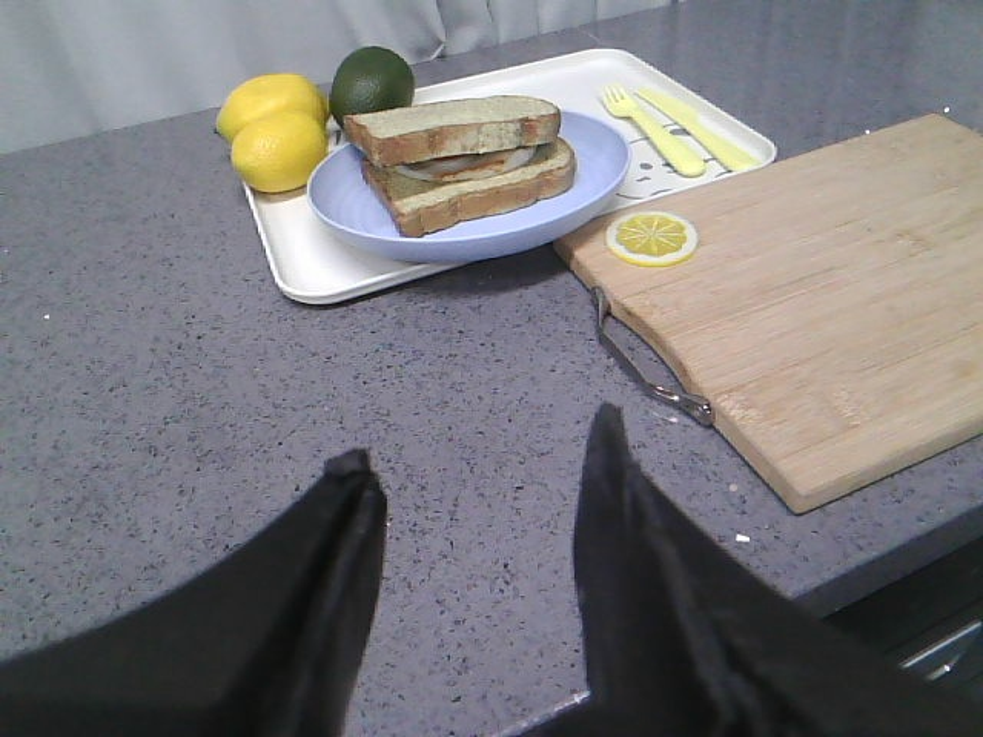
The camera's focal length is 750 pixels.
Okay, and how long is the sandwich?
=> 5.9 inches or so.
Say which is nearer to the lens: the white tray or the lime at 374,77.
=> Looks like the white tray.
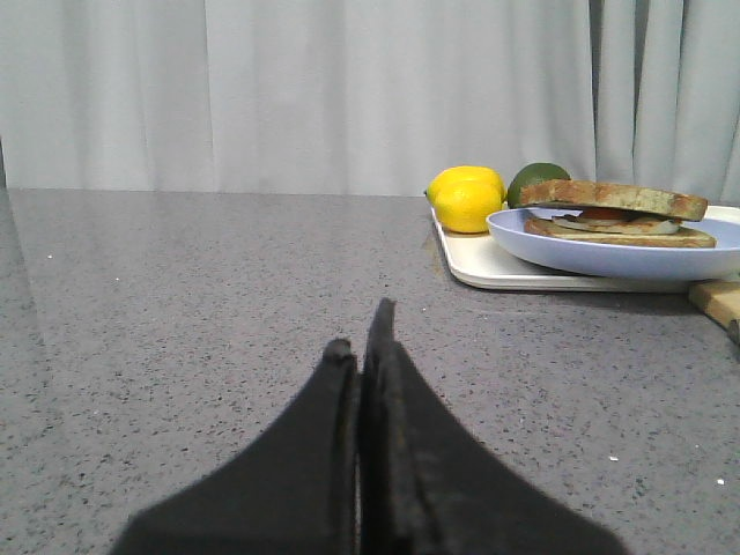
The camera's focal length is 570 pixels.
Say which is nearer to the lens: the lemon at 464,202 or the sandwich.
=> Looks like the sandwich.
